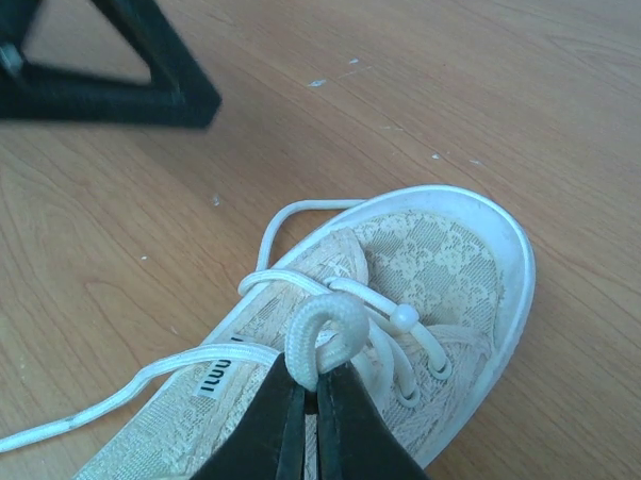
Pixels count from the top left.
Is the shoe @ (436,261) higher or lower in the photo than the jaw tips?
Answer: higher
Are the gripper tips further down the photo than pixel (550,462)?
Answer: no
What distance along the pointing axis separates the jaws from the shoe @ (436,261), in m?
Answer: 0.076 m
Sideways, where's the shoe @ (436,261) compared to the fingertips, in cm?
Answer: 5.1 cm right
